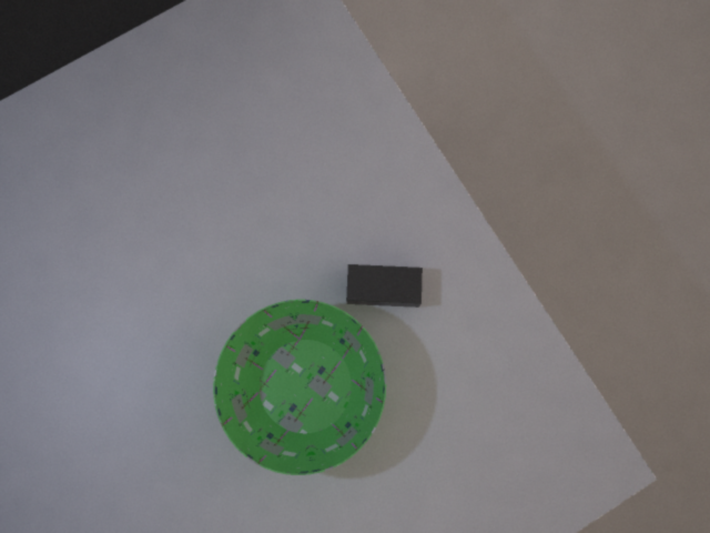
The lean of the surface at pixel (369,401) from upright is 25 deg.
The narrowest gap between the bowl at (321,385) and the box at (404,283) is 3.7 cm.
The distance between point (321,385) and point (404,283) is 17.4 cm.
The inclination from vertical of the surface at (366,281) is 90 deg.
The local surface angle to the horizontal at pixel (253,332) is 66 deg.
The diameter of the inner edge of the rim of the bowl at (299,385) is 20.4 cm.
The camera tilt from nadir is 10 deg.
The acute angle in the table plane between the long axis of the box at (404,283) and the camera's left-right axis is 3 deg.
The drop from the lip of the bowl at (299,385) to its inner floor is 8.8 cm.
